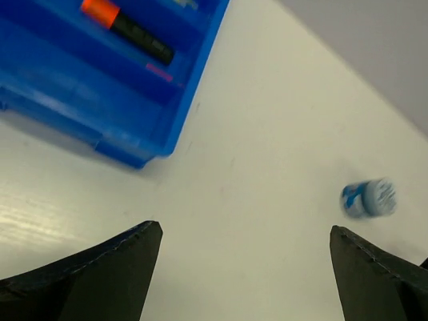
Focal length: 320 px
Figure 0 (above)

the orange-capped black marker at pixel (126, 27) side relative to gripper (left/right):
left
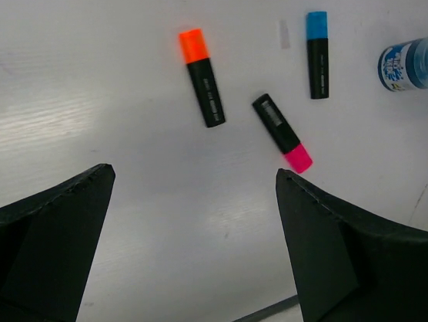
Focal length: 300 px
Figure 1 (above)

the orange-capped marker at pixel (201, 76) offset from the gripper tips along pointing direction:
17 centimetres
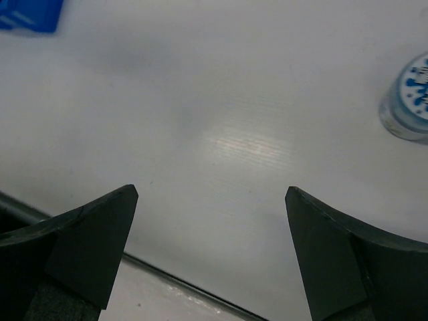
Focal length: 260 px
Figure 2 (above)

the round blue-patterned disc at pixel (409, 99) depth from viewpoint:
21 centimetres
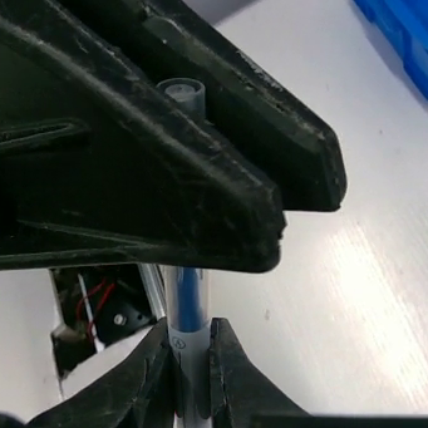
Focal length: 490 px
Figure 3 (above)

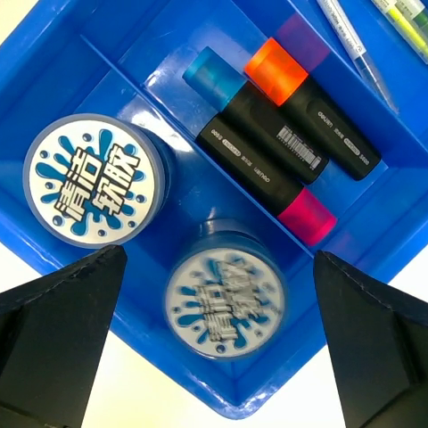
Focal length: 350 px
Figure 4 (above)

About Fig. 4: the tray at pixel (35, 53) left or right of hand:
left
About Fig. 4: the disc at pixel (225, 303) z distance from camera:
18 centimetres
